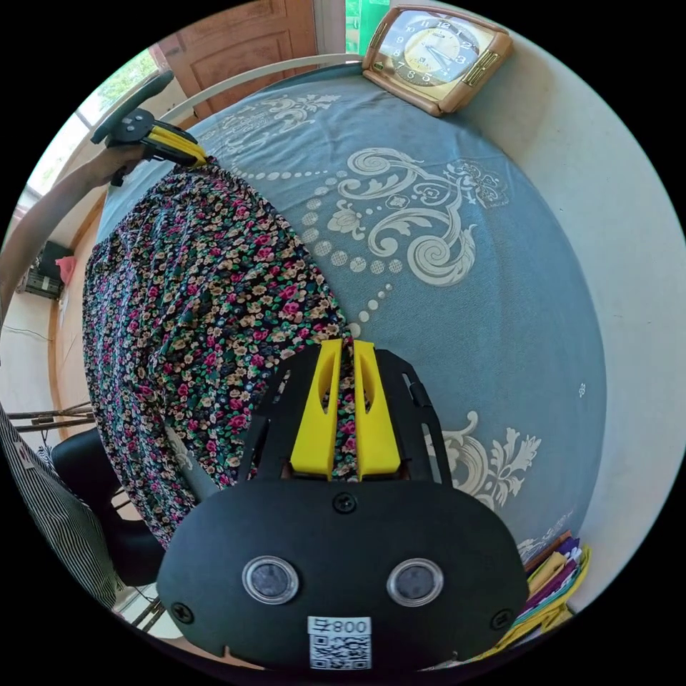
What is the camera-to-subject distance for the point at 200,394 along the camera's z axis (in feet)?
0.489

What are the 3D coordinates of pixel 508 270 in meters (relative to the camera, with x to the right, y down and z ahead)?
(0.161, -0.075, 0.144)

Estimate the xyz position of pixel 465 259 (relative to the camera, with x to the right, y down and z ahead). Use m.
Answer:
(0.111, -0.079, 0.148)

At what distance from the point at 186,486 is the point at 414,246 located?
32.5 centimetres

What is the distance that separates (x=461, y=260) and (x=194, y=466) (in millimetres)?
323

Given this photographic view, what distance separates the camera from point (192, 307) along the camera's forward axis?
0.474 feet

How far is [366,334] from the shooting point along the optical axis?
151 millimetres

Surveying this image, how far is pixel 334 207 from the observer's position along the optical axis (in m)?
0.159

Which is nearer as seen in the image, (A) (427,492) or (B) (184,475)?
(A) (427,492)

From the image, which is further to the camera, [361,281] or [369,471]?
[361,281]

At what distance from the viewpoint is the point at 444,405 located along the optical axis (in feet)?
0.471

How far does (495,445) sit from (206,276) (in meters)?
0.304

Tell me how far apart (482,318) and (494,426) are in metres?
0.095

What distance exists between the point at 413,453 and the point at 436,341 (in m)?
0.107

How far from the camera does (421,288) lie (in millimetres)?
150

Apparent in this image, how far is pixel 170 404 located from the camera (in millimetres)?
141

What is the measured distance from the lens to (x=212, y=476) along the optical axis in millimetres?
142

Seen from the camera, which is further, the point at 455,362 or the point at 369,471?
the point at 455,362

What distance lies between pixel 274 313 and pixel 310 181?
0.145 meters

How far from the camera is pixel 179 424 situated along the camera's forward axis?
5.60 inches

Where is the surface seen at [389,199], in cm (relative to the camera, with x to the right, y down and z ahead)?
(4.6, -14.1, 15.6)
